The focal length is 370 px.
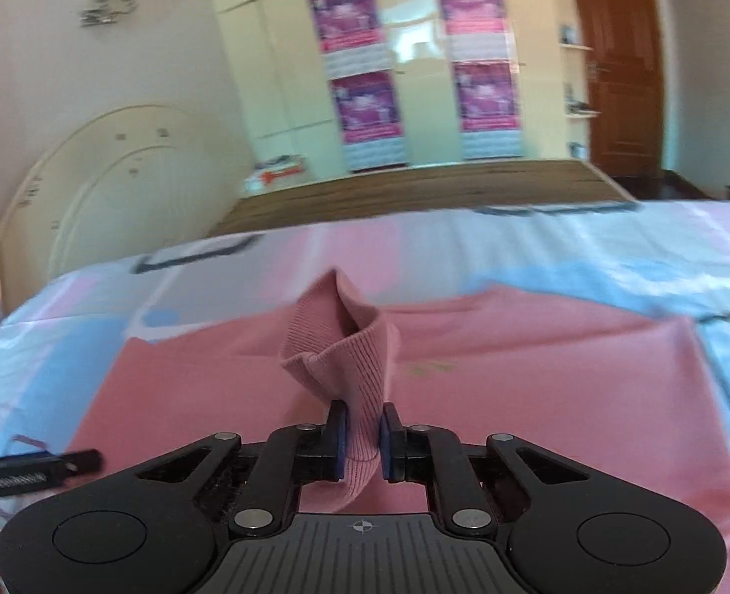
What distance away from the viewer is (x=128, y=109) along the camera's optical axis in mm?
1144

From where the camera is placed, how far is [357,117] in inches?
83.57

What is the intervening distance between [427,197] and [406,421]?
137.9cm

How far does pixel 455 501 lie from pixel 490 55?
239.9 centimetres

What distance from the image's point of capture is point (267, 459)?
0.075 m

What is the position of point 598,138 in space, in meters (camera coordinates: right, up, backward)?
(1.825, 1.274, -2.288)

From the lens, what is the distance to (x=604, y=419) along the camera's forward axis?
0.184 metres

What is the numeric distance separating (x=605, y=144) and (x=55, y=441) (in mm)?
3319

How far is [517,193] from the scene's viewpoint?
53.36 inches

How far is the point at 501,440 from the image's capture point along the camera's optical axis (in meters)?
0.083

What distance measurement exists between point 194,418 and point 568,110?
2570mm

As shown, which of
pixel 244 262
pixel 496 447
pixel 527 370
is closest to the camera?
pixel 496 447

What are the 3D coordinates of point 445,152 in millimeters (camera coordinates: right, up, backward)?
(509, 921, -2185)

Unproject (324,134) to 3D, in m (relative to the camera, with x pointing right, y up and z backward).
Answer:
(-0.253, 1.040, -2.203)

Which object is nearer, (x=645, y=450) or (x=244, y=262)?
(x=645, y=450)

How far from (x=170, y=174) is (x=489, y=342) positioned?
1.618m

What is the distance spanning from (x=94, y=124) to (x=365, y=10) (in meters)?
1.619

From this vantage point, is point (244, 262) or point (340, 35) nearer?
point (244, 262)

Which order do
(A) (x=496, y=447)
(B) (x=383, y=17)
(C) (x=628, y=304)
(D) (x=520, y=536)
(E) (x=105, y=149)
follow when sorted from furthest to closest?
(B) (x=383, y=17), (E) (x=105, y=149), (C) (x=628, y=304), (A) (x=496, y=447), (D) (x=520, y=536)

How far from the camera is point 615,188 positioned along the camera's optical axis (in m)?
1.248

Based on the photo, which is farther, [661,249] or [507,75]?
[507,75]

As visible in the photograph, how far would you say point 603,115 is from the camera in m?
2.174

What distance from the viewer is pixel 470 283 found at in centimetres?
32.9
